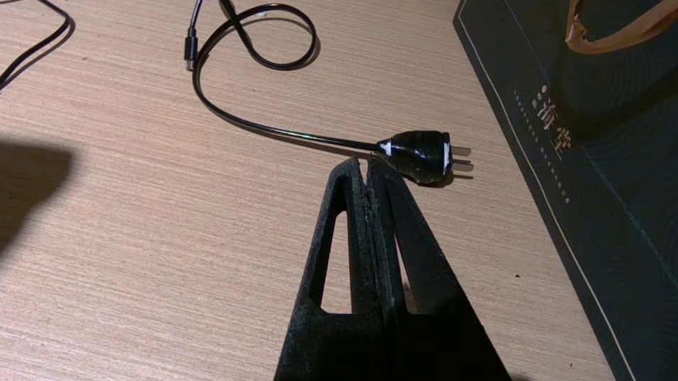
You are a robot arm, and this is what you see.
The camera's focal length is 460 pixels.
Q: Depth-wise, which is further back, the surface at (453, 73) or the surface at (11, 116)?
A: The surface at (453, 73), I'd say.
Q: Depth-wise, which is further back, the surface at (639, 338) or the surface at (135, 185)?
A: The surface at (135, 185), I'd say.
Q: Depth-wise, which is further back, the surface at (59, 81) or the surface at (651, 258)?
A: The surface at (59, 81), I'd say.
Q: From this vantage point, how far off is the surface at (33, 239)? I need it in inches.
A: The surface at (33, 239) sits about 9.3 inches away.
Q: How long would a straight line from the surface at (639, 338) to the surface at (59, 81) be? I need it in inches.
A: Estimated: 14.4 inches.
